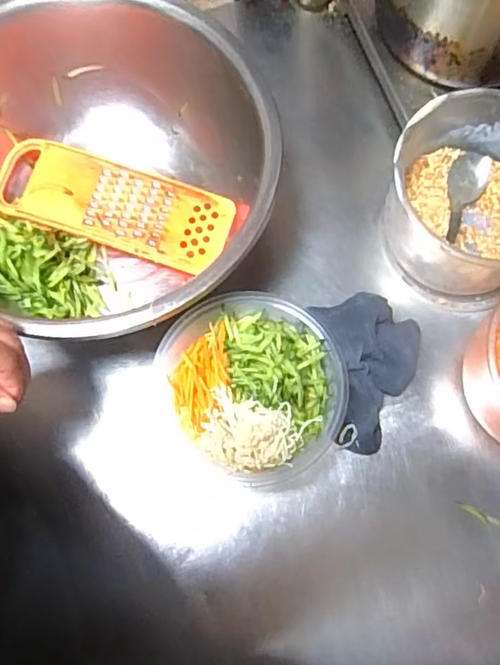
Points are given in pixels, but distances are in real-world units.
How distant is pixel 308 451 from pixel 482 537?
0.604 ft

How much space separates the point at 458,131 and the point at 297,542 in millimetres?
440

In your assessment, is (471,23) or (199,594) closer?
(199,594)

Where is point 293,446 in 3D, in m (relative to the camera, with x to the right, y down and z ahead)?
(0.039, 0.103, 0.454)

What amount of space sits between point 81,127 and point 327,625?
0.571 metres

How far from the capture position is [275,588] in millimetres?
472

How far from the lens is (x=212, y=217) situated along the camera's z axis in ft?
1.886

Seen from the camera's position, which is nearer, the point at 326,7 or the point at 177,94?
the point at 177,94

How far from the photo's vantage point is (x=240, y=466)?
1.470 ft

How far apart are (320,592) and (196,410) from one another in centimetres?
20.5

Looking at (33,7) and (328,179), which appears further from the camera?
(328,179)

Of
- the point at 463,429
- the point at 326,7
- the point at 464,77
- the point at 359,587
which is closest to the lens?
the point at 359,587

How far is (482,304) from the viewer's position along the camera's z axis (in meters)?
0.561

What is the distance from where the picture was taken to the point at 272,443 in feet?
1.475

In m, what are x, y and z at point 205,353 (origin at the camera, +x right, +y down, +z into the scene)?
(-0.038, 0.024, 0.485)

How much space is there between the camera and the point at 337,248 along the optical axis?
1.953 feet

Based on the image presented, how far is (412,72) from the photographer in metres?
0.623

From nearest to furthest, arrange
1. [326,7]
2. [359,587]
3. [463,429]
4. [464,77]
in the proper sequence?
[359,587], [463,429], [464,77], [326,7]

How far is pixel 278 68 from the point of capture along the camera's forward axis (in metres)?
0.692

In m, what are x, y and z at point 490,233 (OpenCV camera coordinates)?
(0.256, -0.099, 0.577)

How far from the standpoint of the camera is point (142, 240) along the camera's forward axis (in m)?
0.562

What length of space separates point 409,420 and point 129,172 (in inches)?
14.82

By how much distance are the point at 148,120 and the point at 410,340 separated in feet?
1.192
